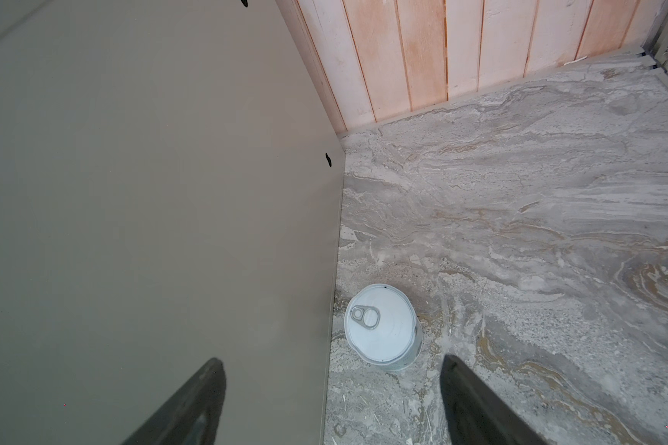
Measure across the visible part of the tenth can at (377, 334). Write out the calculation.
Real size: about 7.2 cm
Edges: (357, 354), (410, 303)
Apparent size = sqrt((410 - 357)^2 + (354 - 303)^2) = 74 px
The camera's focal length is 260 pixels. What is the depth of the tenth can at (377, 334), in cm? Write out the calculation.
Depth = focal length * real size / apparent size = 260 * 7.2 / 74 = 25.3 cm
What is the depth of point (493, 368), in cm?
25.9
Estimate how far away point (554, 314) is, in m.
0.260
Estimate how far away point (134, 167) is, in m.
0.137
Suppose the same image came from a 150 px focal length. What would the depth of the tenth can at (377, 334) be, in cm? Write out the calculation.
Depth = focal length * real size / apparent size = 150 * 7.2 / 74 = 14.6 cm
